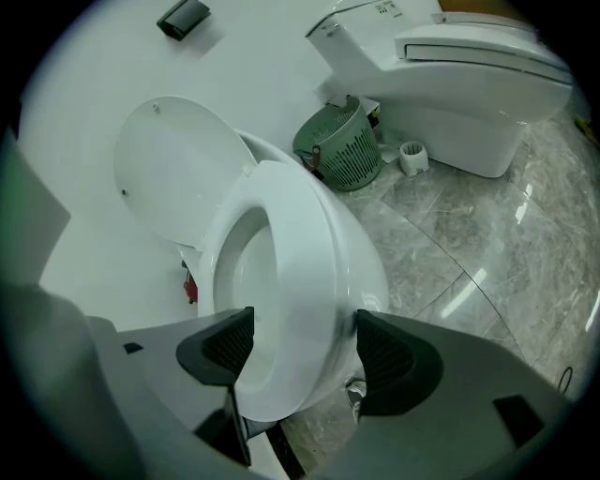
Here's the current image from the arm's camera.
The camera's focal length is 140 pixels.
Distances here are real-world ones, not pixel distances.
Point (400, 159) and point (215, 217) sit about 27.9 inches from each other.
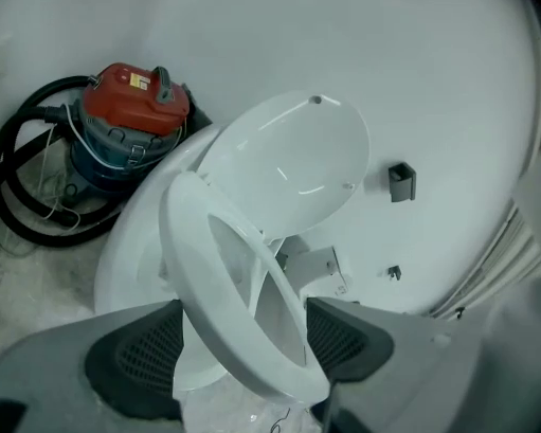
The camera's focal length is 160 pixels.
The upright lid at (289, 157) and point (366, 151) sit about 8.4 inches from each other.
